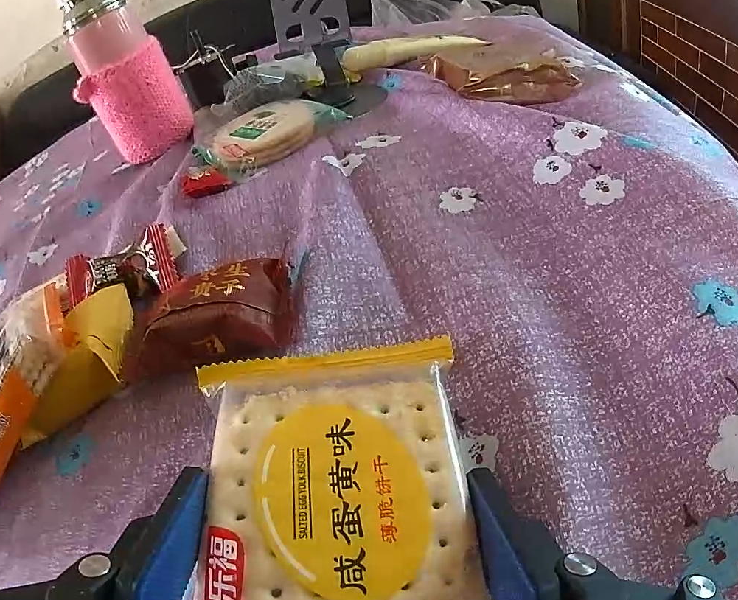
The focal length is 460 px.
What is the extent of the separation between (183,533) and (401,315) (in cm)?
11.0

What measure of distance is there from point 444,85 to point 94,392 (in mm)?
295

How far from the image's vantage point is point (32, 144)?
4.101ft

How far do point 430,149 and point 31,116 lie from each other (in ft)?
5.507

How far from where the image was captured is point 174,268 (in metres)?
0.214

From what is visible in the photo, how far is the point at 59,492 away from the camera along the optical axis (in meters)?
0.144

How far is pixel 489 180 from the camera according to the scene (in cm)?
21.6

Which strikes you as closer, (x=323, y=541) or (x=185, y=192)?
(x=323, y=541)

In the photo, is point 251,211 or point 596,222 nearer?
point 596,222

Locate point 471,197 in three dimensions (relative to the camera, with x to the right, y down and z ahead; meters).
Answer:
(0.049, -0.049, 0.210)

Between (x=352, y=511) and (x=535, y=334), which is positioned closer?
(x=352, y=511)

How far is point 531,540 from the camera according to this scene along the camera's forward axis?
0.077 m

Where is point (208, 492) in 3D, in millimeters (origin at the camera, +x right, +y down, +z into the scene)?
(-39, 47, 99)

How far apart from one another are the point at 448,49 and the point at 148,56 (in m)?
0.265

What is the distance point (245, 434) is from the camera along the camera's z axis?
10.9 centimetres

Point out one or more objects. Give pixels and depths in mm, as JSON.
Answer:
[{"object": "salted egg yolk biscuit packet", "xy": [338, 513], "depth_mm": 94}, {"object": "brown packet", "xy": [218, 313], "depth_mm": 158}, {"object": "phone stand", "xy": [314, 20], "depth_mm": 297}, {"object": "pink-sleeved bottle", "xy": [130, 78], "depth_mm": 309}]

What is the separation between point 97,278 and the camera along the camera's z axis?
0.635 feet

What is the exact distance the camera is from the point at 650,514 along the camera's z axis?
9.8 centimetres
